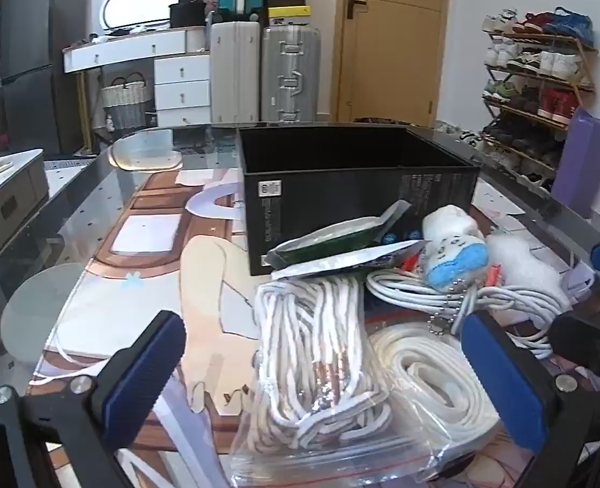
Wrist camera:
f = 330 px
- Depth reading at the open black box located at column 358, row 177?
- 7.7 inches.
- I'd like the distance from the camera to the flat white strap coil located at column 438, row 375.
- 5.5 inches.
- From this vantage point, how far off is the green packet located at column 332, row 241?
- 6.5 inches.
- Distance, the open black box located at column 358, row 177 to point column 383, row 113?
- 100.7 inches.
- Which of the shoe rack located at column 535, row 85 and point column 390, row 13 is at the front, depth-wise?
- The shoe rack located at column 535, row 85.
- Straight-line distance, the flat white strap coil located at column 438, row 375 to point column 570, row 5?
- 79.5 inches.
